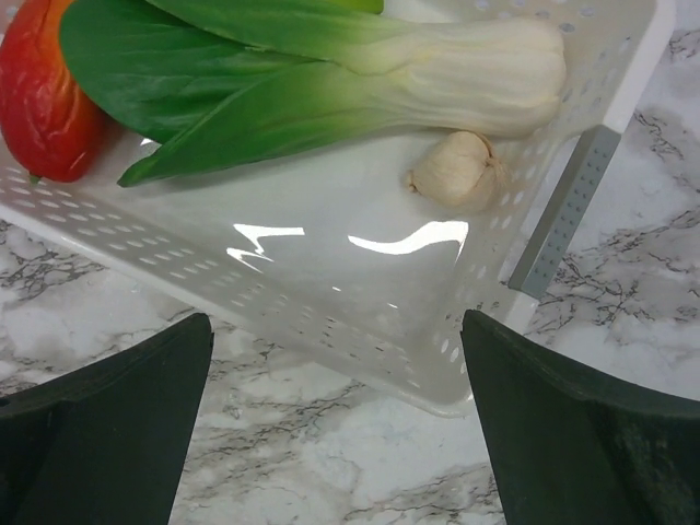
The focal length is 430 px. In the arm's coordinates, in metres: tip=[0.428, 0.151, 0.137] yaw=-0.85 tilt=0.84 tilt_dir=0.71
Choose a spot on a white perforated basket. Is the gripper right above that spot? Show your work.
White perforated basket: pixel (310, 251)
Going straight down, the gripper lands at: (339, 291)
Error right in the picture ≈ -0.019 m
Error up in the picture ≈ 0.024 m
Picture right, in the arm's axes = (cos(yaw), sin(yaw)) = (cos(-0.85), sin(-0.85)) = (0.660, -0.751)
Picture up, in the arm's axes = (-sin(yaw), cos(yaw)) = (0.751, 0.660)
Move = error right * picture right + error up * picture up = -0.019 * (0.660, -0.751) + 0.024 * (0.751, 0.660) = (0.005, 0.030) m
Goal = tip + move = (0.428, 0.151) + (0.005, 0.030) = (0.433, 0.181) m
Length of the move = sqrt(0.005^2 + 0.030^2) = 0.030 m
Lined up (within 0.02 m)? 0.030 >= 0.02, so no
